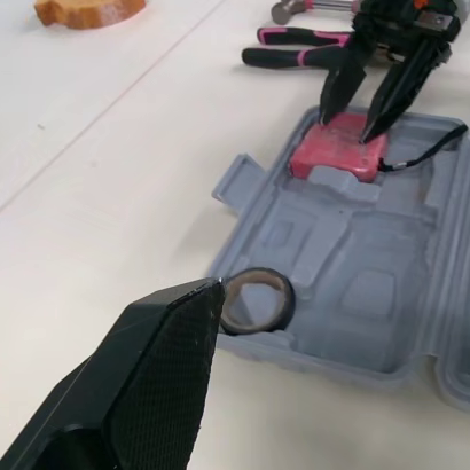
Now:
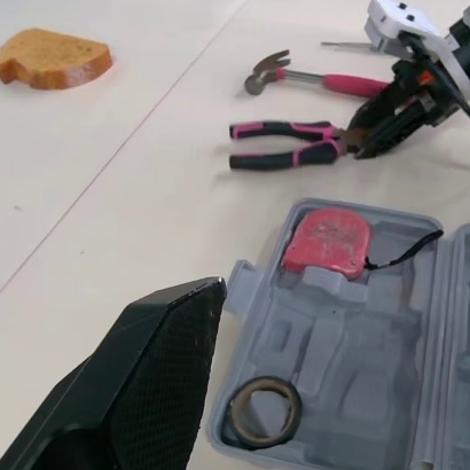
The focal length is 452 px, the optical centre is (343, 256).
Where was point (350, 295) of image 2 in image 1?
[359, 194]
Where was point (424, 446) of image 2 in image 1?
[428, 339]
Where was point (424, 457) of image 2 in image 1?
[427, 350]
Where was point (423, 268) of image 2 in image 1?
[443, 167]
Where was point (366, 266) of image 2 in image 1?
[380, 168]
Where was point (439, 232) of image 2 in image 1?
[462, 128]
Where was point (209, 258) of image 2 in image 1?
[217, 166]
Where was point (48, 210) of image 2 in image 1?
[69, 129]
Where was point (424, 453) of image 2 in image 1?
[427, 345]
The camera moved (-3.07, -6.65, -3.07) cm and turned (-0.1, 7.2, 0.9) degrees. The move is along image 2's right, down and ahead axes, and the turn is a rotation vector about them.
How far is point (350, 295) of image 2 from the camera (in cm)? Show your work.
Same point in image 1: (359, 194)
Lens distortion: small
Corrected for the turn = (359, 194) rotated by (0.1, -7.2, -0.9) degrees = (301, 193)
Shift in y = 193 - 295 = -102 px
Pixels from centre = 193 - 256 = -63 px
Depth = (focal length × move down - pixels from centre × move ahead) / shift = (452 × (-6.65) - (-63) × (-3.07)) / (-102) = (-3005.8 - 193.41) / (-102) = -3199.21 / (-102) = 31.4 cm
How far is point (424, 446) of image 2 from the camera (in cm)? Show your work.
Same point in image 1: (428, 339)
Lens distortion: small
Corrected for the turn = (428, 339) rotated by (0.1, -7.2, -0.9) degrees = (371, 336)
Shift in y = 336 - 446 = -110 px
Pixels from centre = 336 - 256 = 80 px
Depth = (focal length × move down - pixels from centre × move ahead) / shift = (452 × (-6.65) - 80 × (-3.07)) / (-110) = (-3005.8 - (-245.6)) / (-110) = -2760.2 / (-110) = 25.1 cm
